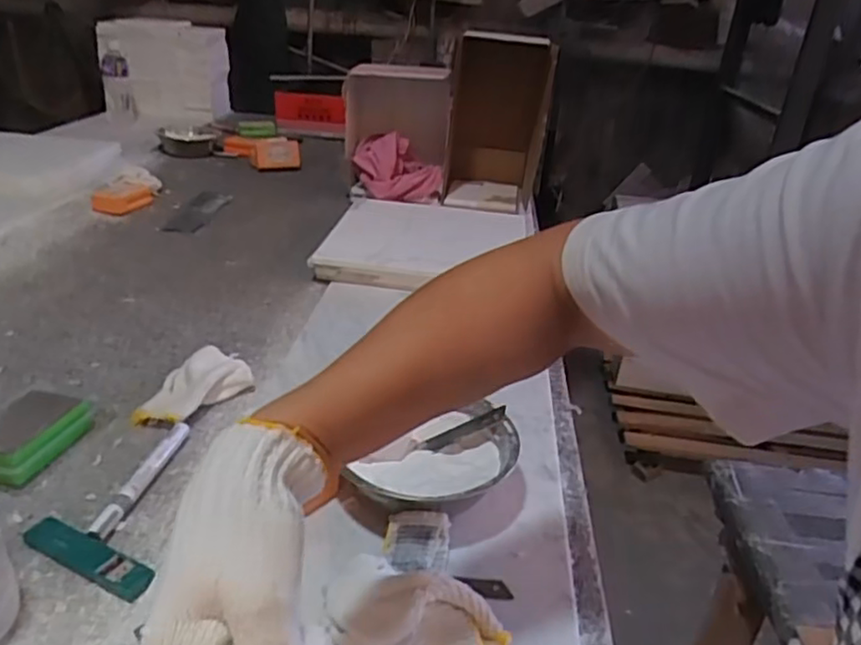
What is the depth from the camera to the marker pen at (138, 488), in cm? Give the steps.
Edge pixels: (188, 425), (94, 536)
Physical span across the line of sight ≈ 12.4 cm
Span in pixels = √((188 − 94)² + (536 − 425)²) = 145 px
Focal length ≈ 670 px
Distance from the camera = focal length × physical span ÷ span in pixels = 670 × 12.4 ÷ 145 = 57.3 cm
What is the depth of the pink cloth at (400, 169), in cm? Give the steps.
Edge pixels: (354, 167), (441, 167)
Physical span across the line of sight ≈ 16.8 cm
Span in pixels = 441 − 354 = 87 px
Distance from the camera = focal length × physical span ÷ span in pixels = 670 × 16.8 ÷ 87 = 129.4 cm
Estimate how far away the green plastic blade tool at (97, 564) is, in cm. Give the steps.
Edge pixels: (34, 525), (146, 588)
Physical span across the line of sight ≈ 9.6 cm
Span in pixels = √((146 − 34)² + (588 − 525)²) = 129 px
Distance from the camera = focal length × physical span ÷ span in pixels = 670 × 9.6 ÷ 129 = 49.9 cm
